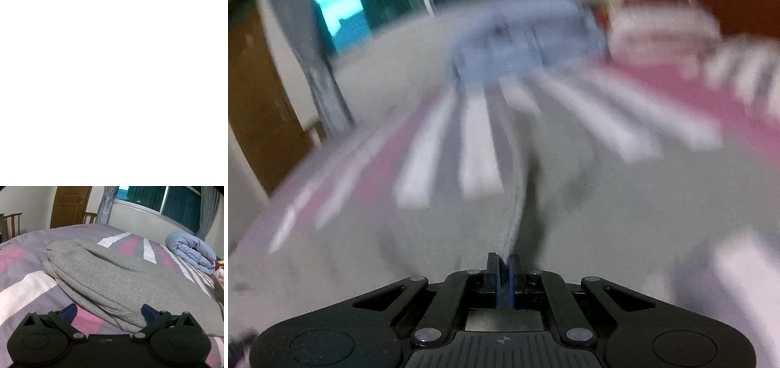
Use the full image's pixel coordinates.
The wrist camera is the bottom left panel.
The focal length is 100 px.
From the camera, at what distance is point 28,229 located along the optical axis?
4.295 feet

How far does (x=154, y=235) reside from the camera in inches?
57.63

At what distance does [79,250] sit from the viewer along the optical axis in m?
0.184

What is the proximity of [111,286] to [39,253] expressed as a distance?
21.1 cm

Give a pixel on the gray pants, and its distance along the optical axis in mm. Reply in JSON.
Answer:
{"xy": [119, 284], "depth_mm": 164}

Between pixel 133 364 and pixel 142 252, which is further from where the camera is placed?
pixel 142 252

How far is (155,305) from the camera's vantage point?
0.146 meters

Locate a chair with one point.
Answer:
[12,224]

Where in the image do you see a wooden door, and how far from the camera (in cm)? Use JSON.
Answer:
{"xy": [68, 205], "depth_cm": 145.6}

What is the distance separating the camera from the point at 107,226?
1.056 metres

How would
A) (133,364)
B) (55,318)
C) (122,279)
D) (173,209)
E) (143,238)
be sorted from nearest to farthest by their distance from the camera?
(133,364)
(55,318)
(122,279)
(143,238)
(173,209)

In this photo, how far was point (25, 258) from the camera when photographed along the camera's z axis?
18.7cm

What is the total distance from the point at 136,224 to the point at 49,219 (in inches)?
67.78

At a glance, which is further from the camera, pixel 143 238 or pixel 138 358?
pixel 143 238

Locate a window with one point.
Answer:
[161, 200]

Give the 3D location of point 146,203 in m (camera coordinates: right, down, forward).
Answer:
(0.613, -1.249, 1.266)

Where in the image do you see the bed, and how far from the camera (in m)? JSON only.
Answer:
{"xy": [28, 287], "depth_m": 0.129}

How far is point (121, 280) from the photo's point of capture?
17.5cm

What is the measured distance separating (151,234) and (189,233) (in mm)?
753

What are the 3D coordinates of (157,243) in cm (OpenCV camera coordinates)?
(54.2, -41.5, 101.9)

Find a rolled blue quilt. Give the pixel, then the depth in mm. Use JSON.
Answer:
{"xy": [191, 252], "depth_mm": 667}

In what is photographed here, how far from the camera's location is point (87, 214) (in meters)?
1.517

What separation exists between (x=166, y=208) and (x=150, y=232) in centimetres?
54.9
